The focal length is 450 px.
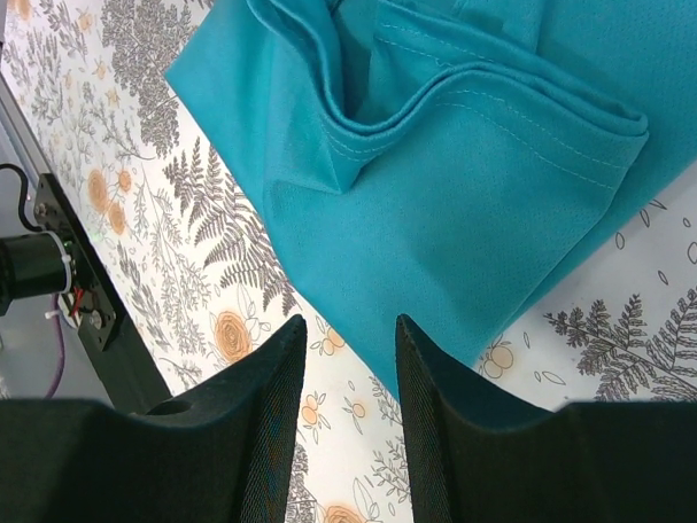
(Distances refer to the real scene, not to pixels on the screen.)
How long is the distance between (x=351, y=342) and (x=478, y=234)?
0.09 metres

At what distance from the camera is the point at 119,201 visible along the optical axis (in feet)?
1.28

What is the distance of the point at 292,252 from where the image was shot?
239 millimetres

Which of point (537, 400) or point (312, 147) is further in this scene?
point (312, 147)

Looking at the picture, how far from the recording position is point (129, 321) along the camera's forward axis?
424mm

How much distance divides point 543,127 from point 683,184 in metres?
0.05

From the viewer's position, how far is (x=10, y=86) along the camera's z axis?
1.695 ft

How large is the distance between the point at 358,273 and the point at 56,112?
0.40 metres

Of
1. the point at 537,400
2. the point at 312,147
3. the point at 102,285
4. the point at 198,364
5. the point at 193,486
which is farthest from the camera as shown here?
the point at 102,285

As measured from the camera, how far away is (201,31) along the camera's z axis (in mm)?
257

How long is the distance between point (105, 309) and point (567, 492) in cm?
47.5

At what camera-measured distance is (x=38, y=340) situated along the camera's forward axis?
60.3 centimetres

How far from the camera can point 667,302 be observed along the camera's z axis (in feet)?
0.50

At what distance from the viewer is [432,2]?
6.97 inches

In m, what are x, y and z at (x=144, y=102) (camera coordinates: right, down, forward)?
(-0.155, -0.120, 0.342)

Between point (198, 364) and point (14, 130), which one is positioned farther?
point (14, 130)

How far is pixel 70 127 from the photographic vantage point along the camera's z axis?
17.00 inches

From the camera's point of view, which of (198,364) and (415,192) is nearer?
(415,192)

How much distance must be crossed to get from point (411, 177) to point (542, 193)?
0.175ft

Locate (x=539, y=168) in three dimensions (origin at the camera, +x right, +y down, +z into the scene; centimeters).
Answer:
(6.8, -3.3, 15.9)

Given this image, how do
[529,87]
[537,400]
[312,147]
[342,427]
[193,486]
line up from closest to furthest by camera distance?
[193,486] < [529,87] < [537,400] < [312,147] < [342,427]

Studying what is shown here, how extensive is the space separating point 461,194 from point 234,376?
12.1 centimetres

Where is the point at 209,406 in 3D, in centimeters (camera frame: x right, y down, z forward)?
(-2.3, 2.4, 7.4)
